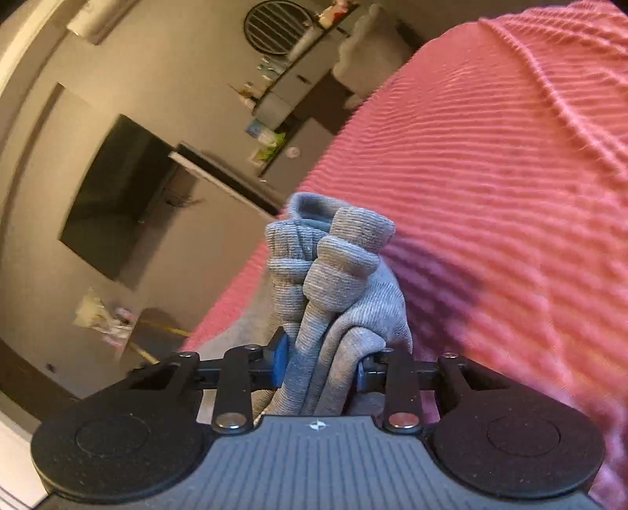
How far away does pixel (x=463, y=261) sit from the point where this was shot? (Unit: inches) About 6.9 in.
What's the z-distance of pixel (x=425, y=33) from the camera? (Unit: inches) Looks like 44.5 in.
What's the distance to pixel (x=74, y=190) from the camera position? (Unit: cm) I'd estimate 145.3 cm.
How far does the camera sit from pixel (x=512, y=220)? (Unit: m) It's about 0.159 m away.
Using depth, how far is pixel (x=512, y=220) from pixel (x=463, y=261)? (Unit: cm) They're about 4.4 cm apart.
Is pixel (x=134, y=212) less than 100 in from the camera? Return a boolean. true
